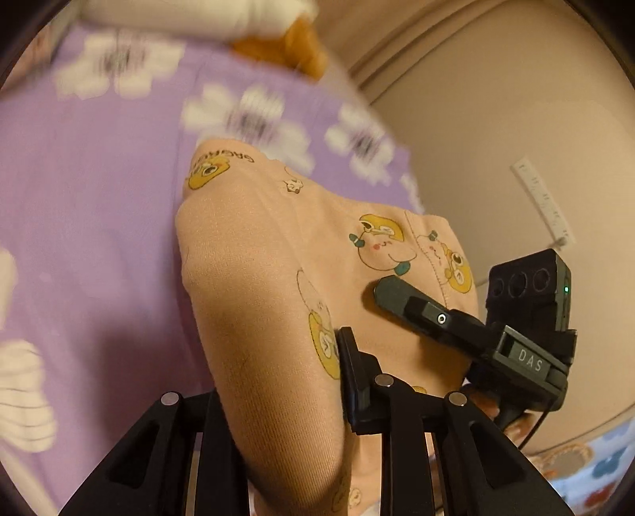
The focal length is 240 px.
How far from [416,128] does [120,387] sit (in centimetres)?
148.8

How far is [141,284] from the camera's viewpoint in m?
0.139

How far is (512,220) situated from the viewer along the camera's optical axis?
0.797 meters

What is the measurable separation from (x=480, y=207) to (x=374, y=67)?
97.2cm

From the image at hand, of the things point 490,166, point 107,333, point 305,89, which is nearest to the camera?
point 107,333

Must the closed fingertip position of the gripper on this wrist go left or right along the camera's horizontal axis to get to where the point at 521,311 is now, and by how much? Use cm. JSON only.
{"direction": "right", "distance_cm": 15.0}

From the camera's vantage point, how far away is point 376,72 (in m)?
1.069

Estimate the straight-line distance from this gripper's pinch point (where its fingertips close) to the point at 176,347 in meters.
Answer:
0.091

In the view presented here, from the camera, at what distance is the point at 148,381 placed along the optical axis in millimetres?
113

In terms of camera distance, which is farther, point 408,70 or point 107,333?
point 408,70

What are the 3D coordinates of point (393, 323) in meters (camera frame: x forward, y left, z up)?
(0.129, -0.043, -0.029)

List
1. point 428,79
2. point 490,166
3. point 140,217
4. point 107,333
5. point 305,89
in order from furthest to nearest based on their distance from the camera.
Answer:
point 428,79 → point 490,166 → point 305,89 → point 140,217 → point 107,333

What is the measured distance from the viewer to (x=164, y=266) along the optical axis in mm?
156

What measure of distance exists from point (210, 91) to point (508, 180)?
114.4 cm

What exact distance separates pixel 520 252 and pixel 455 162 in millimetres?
522

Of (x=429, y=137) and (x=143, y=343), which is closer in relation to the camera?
(x=143, y=343)

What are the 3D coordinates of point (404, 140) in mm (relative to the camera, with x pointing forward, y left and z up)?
(1177, -494, 728)

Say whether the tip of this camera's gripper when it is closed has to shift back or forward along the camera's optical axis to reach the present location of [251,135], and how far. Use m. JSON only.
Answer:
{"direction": "forward", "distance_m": 0.176}

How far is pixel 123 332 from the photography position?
0.116m

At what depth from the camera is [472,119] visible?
0.876 meters

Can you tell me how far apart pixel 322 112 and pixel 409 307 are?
0.486 metres

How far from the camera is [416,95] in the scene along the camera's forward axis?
3.553ft

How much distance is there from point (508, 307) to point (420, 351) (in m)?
0.092

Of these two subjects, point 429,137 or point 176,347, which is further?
point 429,137

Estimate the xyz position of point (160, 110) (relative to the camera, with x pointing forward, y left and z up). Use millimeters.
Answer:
(220, 201, 207)

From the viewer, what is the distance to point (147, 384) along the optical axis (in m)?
0.112

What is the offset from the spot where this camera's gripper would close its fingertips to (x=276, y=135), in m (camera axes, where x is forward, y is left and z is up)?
(0.216, 0.063, 0.250)
